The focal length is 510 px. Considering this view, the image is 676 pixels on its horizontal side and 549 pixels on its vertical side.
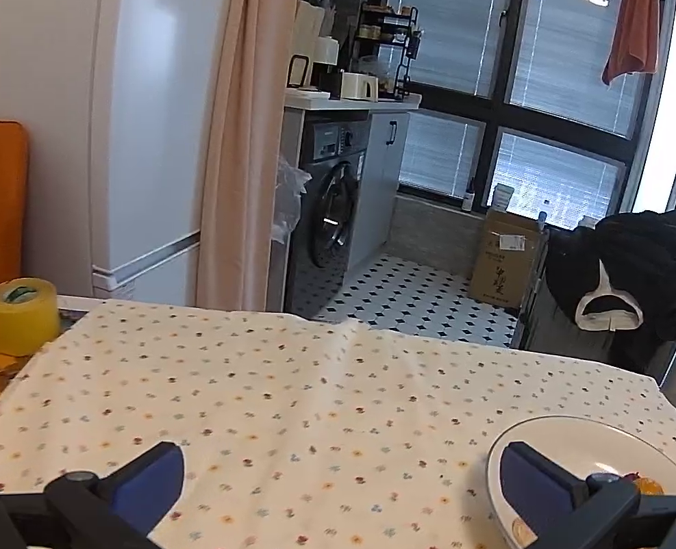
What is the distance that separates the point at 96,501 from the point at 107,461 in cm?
29.3

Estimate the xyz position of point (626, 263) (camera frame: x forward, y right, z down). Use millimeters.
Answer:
(1118, 710, -41)

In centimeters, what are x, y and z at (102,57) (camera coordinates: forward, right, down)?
(80.1, -42.6, -40.7)

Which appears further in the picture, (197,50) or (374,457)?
(197,50)

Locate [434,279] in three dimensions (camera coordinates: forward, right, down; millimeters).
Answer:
(2748, 524, 24)

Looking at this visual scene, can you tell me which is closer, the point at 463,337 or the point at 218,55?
the point at 218,55

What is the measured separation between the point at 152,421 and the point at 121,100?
2.299ft

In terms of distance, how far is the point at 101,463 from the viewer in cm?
32.4

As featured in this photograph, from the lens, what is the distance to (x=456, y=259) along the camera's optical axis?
2.819 metres

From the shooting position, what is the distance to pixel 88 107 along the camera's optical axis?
0.843 meters

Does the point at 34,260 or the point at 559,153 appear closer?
the point at 34,260

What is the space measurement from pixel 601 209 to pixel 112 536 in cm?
294.7

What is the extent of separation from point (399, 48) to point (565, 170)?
113.2cm

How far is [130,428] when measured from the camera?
1.194 ft

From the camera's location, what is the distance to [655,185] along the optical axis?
1992mm

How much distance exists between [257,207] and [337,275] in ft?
3.117

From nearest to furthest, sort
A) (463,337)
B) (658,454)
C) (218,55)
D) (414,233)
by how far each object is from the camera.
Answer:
(658,454)
(218,55)
(463,337)
(414,233)

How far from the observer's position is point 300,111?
1569 mm

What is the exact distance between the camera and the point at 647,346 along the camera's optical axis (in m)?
1.110

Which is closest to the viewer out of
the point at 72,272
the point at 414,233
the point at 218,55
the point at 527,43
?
the point at 72,272

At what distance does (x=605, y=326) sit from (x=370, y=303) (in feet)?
4.302

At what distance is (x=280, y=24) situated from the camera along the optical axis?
3.818 ft

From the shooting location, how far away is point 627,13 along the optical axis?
5.568ft
